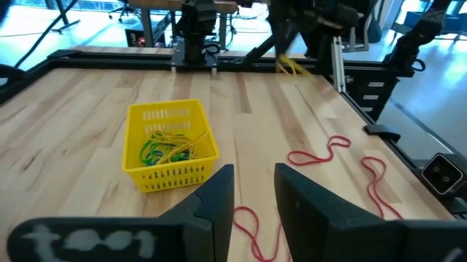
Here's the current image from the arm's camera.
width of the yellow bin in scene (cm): 11.3
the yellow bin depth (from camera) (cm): 40.0
